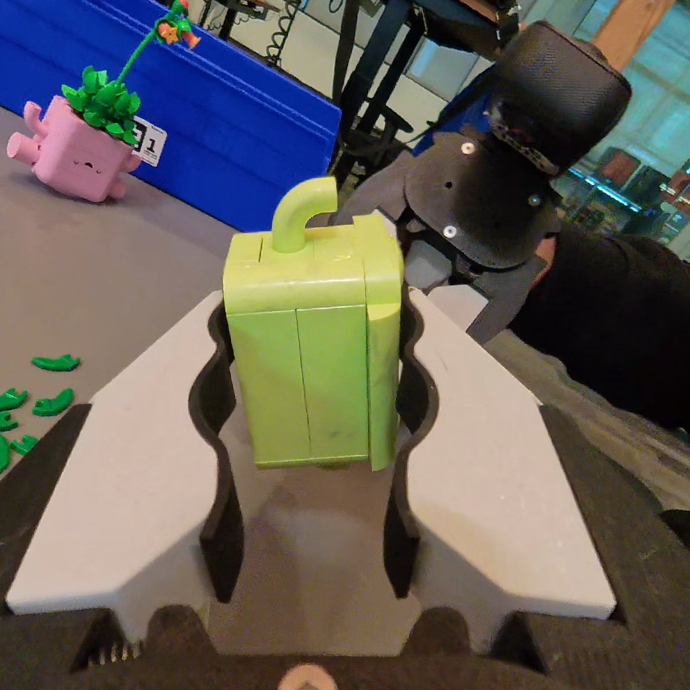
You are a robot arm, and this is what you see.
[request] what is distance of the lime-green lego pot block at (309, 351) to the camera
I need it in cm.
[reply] 12.4 cm
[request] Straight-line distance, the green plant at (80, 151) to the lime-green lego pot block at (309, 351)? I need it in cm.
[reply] 27.6 cm
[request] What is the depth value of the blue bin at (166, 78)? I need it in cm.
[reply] 36.9 cm
